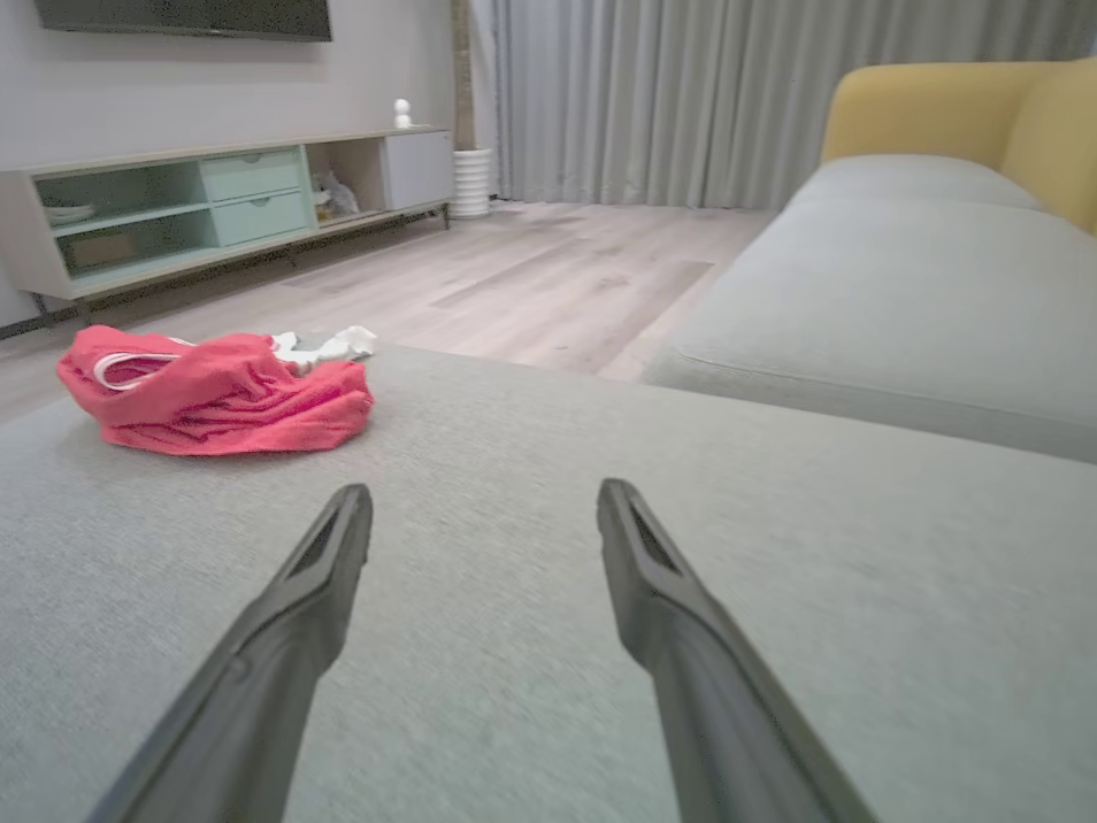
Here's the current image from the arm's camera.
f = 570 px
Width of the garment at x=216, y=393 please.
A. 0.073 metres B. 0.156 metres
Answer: A
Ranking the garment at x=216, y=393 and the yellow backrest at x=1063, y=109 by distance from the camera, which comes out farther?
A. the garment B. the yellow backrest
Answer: B
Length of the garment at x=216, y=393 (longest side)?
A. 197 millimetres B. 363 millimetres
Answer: A
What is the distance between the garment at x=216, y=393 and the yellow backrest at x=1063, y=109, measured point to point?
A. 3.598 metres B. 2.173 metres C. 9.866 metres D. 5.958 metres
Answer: B
